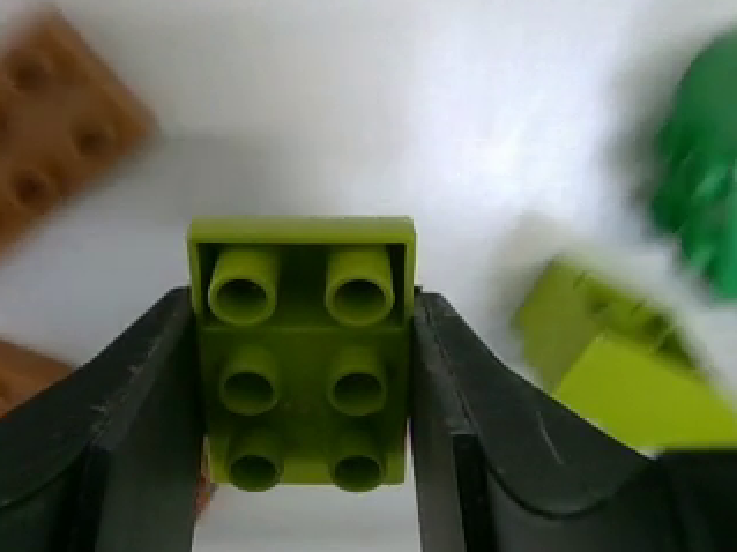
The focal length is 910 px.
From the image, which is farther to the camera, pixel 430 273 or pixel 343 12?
pixel 430 273

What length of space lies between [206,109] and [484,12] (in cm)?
5.7

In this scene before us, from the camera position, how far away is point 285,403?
14.0cm

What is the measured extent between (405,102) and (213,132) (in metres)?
0.04

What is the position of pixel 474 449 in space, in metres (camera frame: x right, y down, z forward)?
(0.010, 0.016, 0.085)

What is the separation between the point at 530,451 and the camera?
83mm

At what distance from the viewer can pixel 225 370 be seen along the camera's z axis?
133 millimetres

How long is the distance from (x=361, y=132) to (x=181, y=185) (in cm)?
3.9

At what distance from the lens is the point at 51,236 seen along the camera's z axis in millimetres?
188

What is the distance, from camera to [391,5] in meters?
0.17

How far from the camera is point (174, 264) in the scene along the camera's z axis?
0.19 metres

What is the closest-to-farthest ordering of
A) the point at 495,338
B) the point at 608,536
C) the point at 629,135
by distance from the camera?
the point at 608,536
the point at 629,135
the point at 495,338

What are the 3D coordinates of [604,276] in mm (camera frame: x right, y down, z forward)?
(52, 0, 201)

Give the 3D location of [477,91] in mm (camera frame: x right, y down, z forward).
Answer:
(22, -37, 179)

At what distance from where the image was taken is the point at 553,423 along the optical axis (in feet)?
0.30

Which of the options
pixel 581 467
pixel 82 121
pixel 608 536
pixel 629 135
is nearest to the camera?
pixel 608 536

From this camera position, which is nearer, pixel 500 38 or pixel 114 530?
pixel 114 530

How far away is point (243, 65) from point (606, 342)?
0.288 ft

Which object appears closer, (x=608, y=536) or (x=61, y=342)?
(x=608, y=536)

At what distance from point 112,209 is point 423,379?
96 mm

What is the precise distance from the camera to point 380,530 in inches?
9.17

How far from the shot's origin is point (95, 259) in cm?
19.1

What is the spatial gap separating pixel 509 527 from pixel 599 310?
0.13m
